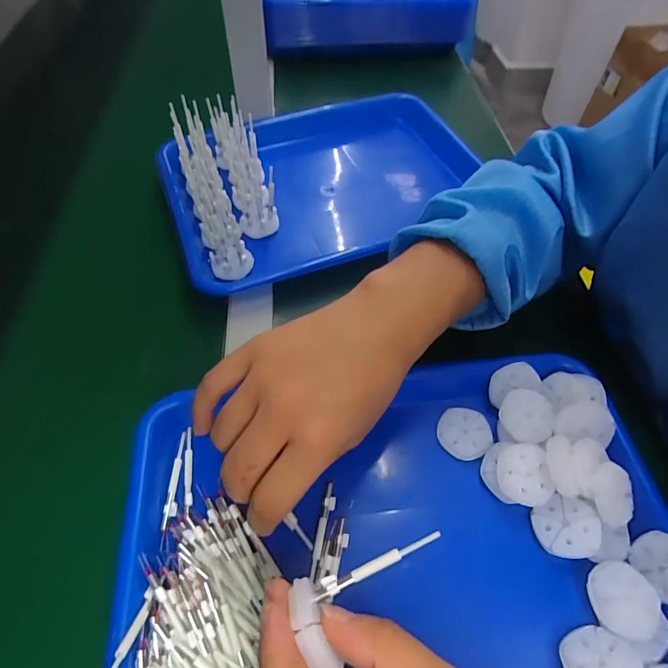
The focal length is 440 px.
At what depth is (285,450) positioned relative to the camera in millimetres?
233

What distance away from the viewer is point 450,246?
0.292m

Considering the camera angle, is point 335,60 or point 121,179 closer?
point 335,60

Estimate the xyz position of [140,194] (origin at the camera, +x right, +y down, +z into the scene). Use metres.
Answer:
(-0.723, -0.520, 1.625)

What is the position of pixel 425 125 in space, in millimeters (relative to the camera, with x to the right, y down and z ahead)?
(114, -259, 541)

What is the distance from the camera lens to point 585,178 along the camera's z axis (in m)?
0.306

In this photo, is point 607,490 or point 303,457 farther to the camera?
point 607,490

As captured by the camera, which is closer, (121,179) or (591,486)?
(591,486)

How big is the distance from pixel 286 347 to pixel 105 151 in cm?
162.9

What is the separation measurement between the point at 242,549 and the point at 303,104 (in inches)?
31.96

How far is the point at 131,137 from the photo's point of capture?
1.481 meters

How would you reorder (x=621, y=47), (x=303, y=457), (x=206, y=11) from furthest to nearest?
(x=621, y=47) > (x=206, y=11) > (x=303, y=457)

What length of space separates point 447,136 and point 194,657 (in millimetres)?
545

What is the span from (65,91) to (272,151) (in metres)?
1.371

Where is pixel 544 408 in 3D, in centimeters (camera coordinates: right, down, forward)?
(15.1, 5.4, 31.2)

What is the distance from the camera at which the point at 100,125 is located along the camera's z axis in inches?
59.12

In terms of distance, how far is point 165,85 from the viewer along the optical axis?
129.7 cm

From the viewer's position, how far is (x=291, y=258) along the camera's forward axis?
0.421m

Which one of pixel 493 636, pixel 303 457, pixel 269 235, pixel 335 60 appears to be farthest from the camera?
pixel 335 60

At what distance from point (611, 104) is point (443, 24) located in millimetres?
1273

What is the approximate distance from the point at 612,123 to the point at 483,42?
2.264m

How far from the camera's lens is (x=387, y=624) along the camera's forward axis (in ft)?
0.618

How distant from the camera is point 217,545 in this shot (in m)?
0.266
